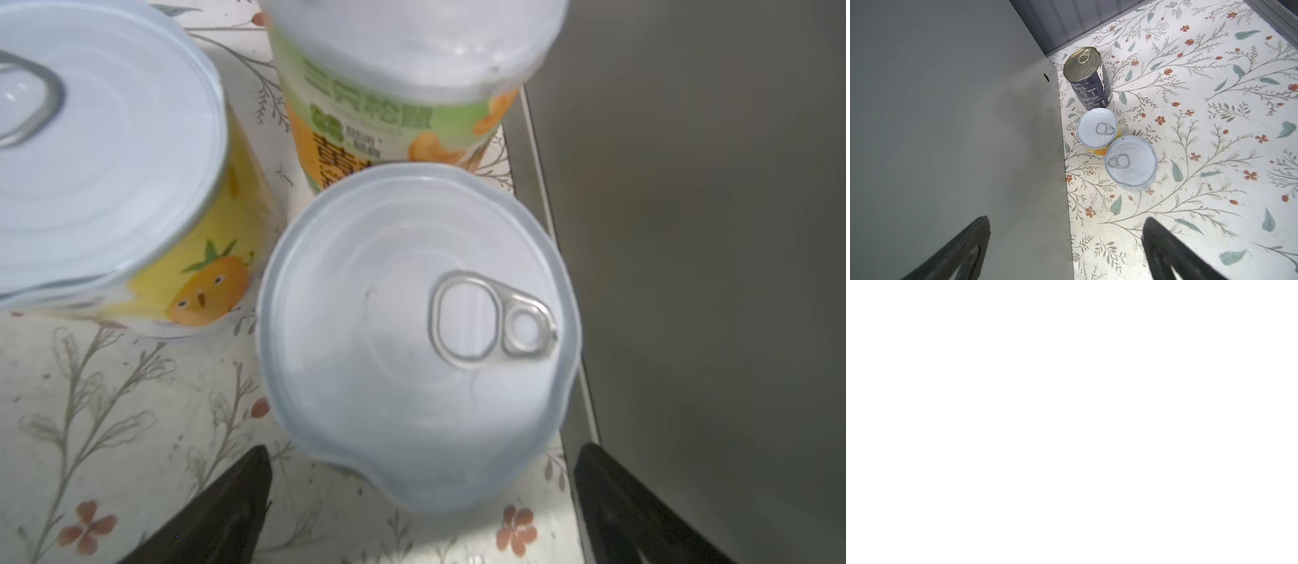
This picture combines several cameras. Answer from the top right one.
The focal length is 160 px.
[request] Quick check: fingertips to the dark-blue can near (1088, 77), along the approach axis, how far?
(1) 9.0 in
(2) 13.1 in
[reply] (1) 9.0 in
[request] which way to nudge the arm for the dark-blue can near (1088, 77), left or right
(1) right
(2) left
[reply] (1) right
